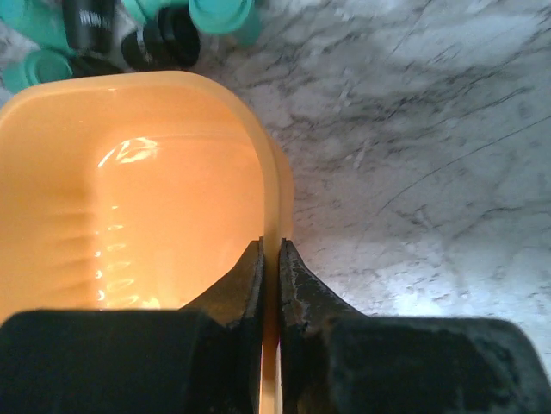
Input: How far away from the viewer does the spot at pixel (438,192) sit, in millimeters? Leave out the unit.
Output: 192
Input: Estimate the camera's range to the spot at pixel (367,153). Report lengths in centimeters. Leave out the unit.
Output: 20.1
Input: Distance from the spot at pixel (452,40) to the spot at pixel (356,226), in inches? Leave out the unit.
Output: 4.6
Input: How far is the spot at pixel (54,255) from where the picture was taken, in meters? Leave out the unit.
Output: 0.206
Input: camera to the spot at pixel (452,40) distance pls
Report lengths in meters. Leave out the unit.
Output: 0.186
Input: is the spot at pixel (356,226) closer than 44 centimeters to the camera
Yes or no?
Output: yes
